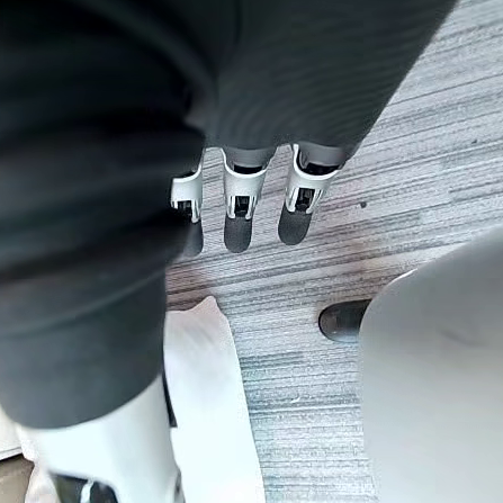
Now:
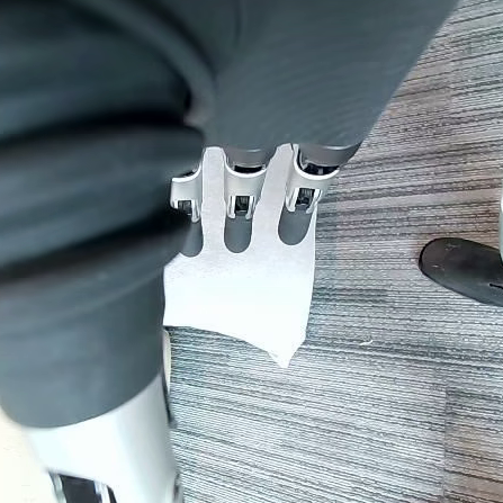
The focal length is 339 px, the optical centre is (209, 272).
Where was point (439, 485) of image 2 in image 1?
out of view
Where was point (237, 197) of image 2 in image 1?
on the gripper
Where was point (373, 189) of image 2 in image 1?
[274, 268]
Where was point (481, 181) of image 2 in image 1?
[352, 255]
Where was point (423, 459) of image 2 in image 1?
[358, 493]
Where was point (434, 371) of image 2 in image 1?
[351, 415]
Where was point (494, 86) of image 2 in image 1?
[347, 178]
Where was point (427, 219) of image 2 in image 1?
[319, 289]
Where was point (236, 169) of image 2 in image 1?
on the gripper
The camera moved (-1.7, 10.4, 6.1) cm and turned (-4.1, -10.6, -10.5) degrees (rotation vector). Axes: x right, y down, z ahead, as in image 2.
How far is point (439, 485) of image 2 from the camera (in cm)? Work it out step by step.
Same point in image 1: out of view, so can't triangulate
Depth ≈ 43.1 cm
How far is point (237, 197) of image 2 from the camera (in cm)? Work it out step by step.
Same point in image 1: it moves with the camera, so can't triangulate
Depth ≈ 16.4 cm
